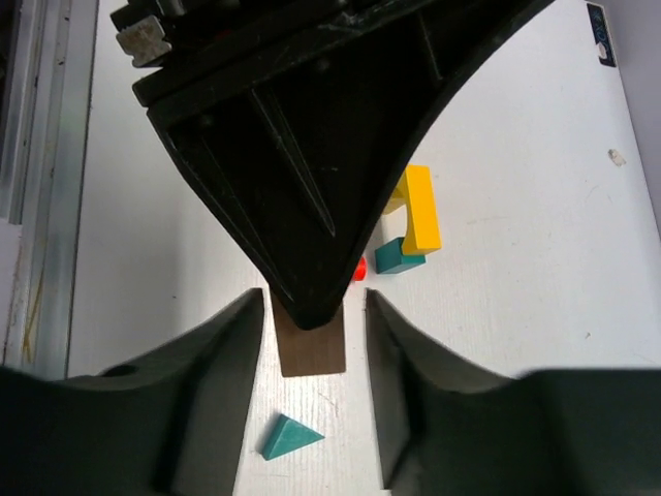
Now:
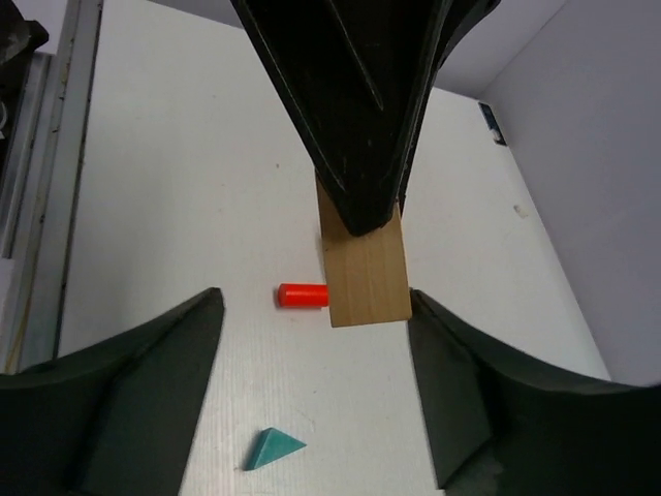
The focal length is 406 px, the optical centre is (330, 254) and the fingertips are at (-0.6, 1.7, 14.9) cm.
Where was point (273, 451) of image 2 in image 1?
[289, 442]
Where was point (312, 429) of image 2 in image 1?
[334, 414]
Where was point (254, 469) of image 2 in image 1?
[270, 458]
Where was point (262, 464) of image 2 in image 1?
[278, 454]
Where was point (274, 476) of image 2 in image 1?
[290, 461]
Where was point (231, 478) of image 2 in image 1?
[247, 460]
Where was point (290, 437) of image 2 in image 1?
[308, 428]
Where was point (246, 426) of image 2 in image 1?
[264, 408]
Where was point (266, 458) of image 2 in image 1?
[282, 449]
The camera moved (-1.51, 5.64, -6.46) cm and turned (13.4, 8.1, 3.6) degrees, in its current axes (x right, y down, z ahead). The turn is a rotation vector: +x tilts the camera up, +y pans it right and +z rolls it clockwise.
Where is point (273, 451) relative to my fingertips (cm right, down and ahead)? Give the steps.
Same point in image 1: (289, 442)
Lens distortion: small
Without the rotation = (289, 442) rotated by (-13.4, -8.1, -3.6) degrees = (236, 586)
Disparity in y = 586 - 451 = 135 px
Pixels from centre = 586 - 254 = 332 px
Depth = (focal length × move down - pixels from centre × move ahead) / disparity = (406 × 5.64 - 332 × (-6.46)) / 135 = (2289.84 - (-2144.72)) / 135 = 4434.56 / 135 = 32.8 cm
Right of the camera ≈ -4.7 cm
Down from the camera ≈ 16.1 cm
Offset = (right, down, depth) - fingertips = (-4.7, 16.1, 32.8) - (-0.6, 1.7, 14.9) = (-4.1, 14.4, 17.9) cm
Would the fingertips close on that exact spot? no
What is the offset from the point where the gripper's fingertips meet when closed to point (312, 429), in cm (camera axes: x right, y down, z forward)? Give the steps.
Same point in image 1: (334, 414)
Lens distortion: small
Without the rotation = (334, 414) rotated by (-13.4, -8.1, -3.6) degrees = (288, 540)
Disparity in y = 540 - 429 = 111 px
Pixels from centre = 540 - 254 = 286 px
Depth = (focal length × move down - pixels from centre × move ahead) / disparity = (406 × 5.64 - 286 × (-6.46)) / 111 = (2289.84 - (-1847.56)) / 111 = 4137.4 / 111 = 37.3 cm
Right of the camera = (x - centre x) × depth / focal length = (312 - 330) × 37.3 / 406 = -1.7 cm
Down from the camera = (y - centre y) × depth / focal length = (429 - 254) × 37.3 / 406 = 16.1 cm
Offset = (right, down, depth) - fingertips = (-1.7, 16.1, 37.3) - (-0.6, 1.7, 14.9) = (-1.1, 14.4, 22.4) cm
Would the fingertips close on that exact spot? no
